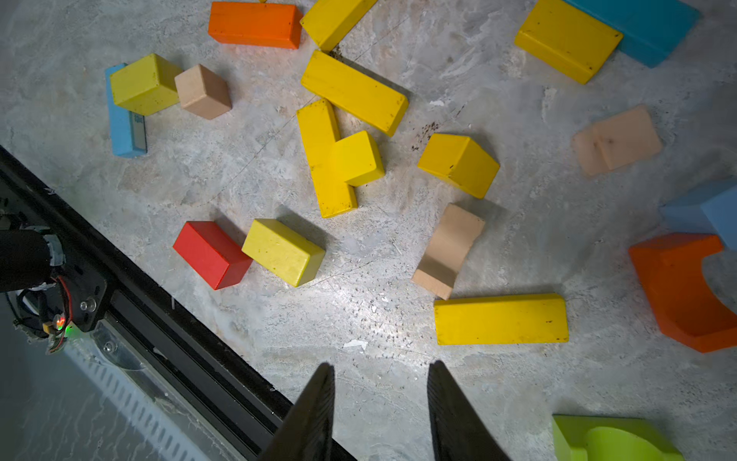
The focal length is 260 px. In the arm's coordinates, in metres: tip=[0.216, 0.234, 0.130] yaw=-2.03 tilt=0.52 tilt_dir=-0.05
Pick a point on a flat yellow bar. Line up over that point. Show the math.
Flat yellow bar: at (501, 319)
Spot straight below the gripper: (407, 294)
Error right in the picture ≈ 0.070 m
Error up in the picture ≈ -0.011 m
Picture right, in the arm's axes = (cos(yaw), sin(yaw)) = (cos(-2.03), sin(-2.03)) = (-0.443, -0.896)
Picture up, in the arm's axes = (-sin(yaw), cos(yaw)) = (0.896, -0.443)
Move = error right × picture right + error up × picture up = 0.070 × (-0.443, -0.896) + (-0.011) × (0.896, -0.443) = (-0.041, -0.058) m
Target = tip + move = (0.216, 0.234) + (-0.041, -0.058) = (0.175, 0.176) m
Distance to move = √((-0.041)² + (-0.058)²) = 0.071 m
Already lined up (within 0.02 m)? 0.071 ≥ 0.02, so no
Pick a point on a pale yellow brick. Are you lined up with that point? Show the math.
Pale yellow brick: at (282, 251)
Spot straight below the gripper: (407, 294)
Error right in the picture ≈ -0.098 m
Error up in the picture ≈ 0.033 m
Picture right, in the arm's axes = (cos(yaw), sin(yaw)) = (cos(-2.03), sin(-2.03)) = (-0.443, -0.896)
Picture up, in the arm's axes = (-sin(yaw), cos(yaw)) = (0.896, -0.443)
Move = error right × picture right + error up × picture up = -0.098 × (-0.443, -0.896) + 0.033 × (0.896, -0.443) = (0.073, 0.073) m
Target = tip + move = (0.216, 0.234) + (0.073, 0.073) = (0.289, 0.307) m
Distance to move = √(0.073² + 0.073²) = 0.103 m
Lined up (within 0.02 m)? 0.103 ≥ 0.02, so no
